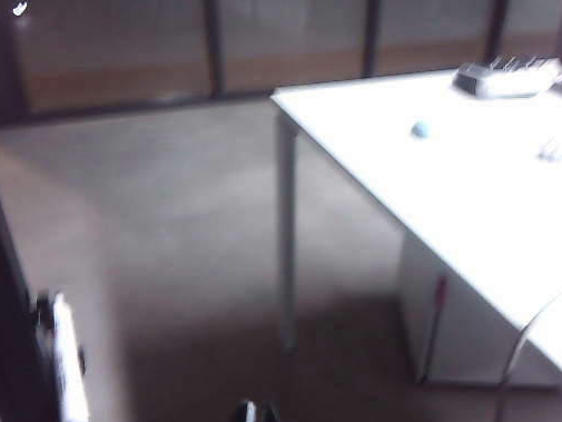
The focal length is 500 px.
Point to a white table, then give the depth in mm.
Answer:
(475,203), 721 mm

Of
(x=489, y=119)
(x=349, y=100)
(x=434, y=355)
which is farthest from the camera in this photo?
(x=434, y=355)

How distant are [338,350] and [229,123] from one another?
71.95 inches

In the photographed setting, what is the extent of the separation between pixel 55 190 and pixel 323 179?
46.59 inches

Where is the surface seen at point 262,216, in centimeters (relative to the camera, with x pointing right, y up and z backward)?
(-7.8, -2.3, -209.9)

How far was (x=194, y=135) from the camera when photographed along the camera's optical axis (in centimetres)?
279.2

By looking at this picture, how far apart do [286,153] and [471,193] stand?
492 millimetres

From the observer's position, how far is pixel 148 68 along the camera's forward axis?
2.846 metres

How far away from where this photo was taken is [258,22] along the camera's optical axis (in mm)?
2972

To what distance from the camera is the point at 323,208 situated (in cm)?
216.0

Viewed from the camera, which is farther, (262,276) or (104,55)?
(104,55)

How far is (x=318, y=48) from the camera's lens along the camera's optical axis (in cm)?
319.0

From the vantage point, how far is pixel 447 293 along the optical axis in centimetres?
114.2

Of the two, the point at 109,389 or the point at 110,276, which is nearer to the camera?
the point at 109,389

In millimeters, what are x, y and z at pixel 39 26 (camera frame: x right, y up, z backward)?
(-1181, 906, -2553)

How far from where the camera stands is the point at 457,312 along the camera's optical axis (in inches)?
46.05

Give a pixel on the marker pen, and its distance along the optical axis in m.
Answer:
[67, 376], 0.321 m

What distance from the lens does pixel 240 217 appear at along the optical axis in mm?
2086

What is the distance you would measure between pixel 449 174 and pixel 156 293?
45.28 inches
